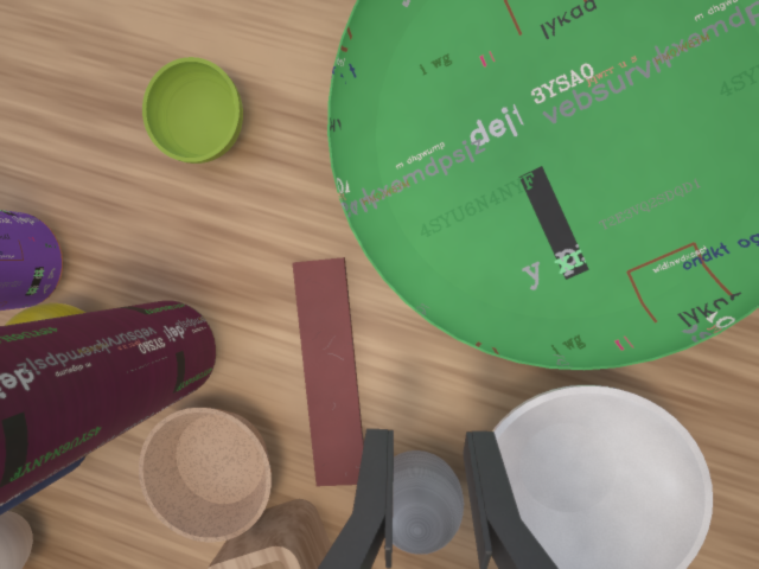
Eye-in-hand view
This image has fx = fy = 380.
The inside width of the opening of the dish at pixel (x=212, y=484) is 6.6 centimeters.
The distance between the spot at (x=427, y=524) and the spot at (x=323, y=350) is 9.2 centimeters.
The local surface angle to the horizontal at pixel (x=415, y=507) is 24 degrees.
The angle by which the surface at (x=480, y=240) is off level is 0 degrees.
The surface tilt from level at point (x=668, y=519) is 50 degrees.
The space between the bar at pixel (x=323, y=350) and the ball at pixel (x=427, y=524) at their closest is 1.1 centimeters.
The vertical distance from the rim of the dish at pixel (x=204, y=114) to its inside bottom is 1.1 centimeters.
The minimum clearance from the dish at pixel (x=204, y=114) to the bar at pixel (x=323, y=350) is 6.4 centimeters.
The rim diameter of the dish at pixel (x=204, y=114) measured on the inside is 4.6 centimeters.
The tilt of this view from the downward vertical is 7 degrees.
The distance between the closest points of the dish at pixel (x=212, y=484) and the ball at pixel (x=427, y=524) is 5.2 centimeters.
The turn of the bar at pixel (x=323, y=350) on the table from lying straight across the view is 84 degrees.
